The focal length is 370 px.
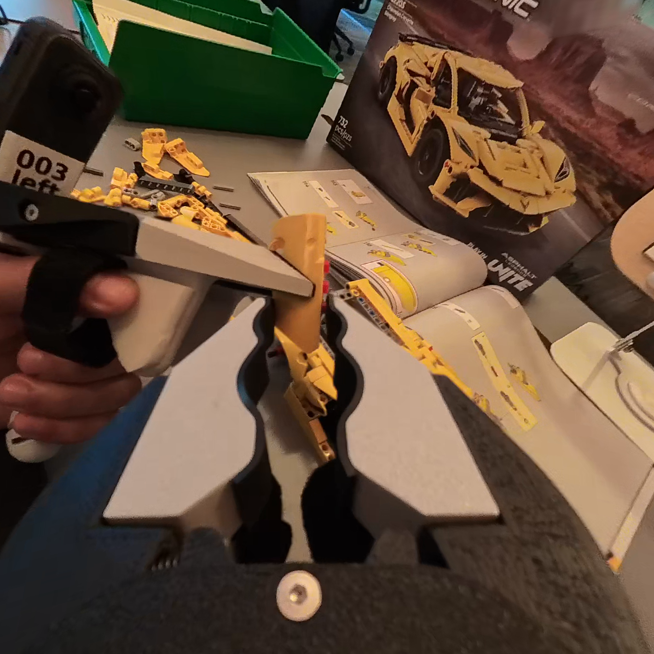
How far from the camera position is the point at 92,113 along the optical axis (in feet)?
0.620

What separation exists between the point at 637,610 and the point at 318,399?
0.950ft

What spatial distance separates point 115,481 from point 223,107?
20.75 inches

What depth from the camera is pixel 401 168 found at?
21.24 inches

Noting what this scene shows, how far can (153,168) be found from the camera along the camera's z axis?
392mm

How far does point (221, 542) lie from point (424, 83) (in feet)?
1.848

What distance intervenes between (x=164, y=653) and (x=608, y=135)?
51.7 cm

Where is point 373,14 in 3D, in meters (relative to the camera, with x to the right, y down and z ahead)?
(0.470, -3.355, 4.160)

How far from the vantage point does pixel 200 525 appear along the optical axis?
0.203ft

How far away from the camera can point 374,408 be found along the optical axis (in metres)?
0.085

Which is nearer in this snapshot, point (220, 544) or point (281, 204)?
point (220, 544)

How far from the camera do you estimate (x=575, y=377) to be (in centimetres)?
44.4

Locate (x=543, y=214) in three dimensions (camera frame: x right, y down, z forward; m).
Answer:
(0.248, -0.129, 0.451)

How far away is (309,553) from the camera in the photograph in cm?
22.2

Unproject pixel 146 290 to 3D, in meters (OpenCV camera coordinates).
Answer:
(-0.069, -0.013, 0.136)

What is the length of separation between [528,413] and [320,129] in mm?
531

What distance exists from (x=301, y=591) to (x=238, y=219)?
39.5cm

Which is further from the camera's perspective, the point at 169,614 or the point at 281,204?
the point at 281,204

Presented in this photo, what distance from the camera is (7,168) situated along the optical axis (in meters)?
0.169

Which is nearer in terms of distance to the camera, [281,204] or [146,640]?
[146,640]

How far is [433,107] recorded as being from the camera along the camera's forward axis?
48.8 cm
